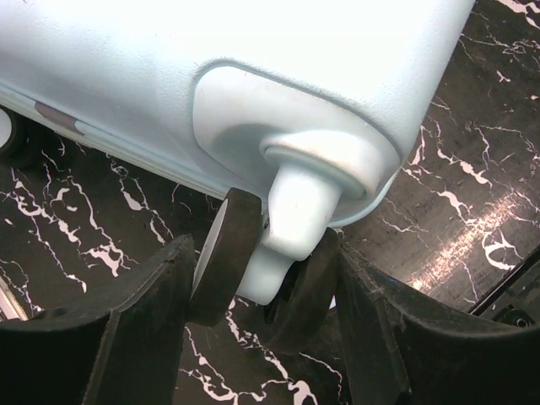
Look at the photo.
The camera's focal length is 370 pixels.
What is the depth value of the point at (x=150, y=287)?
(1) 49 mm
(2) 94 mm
(2) 94 mm
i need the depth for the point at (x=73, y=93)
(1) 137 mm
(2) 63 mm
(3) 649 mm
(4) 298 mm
(1) 137 mm
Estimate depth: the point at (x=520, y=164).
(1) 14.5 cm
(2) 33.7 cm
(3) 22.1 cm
(2) 33.7 cm
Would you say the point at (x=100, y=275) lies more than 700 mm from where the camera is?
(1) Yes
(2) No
(2) No
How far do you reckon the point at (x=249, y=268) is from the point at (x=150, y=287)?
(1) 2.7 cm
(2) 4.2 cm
(2) 4.2 cm
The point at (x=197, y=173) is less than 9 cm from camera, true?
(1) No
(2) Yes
(1) No
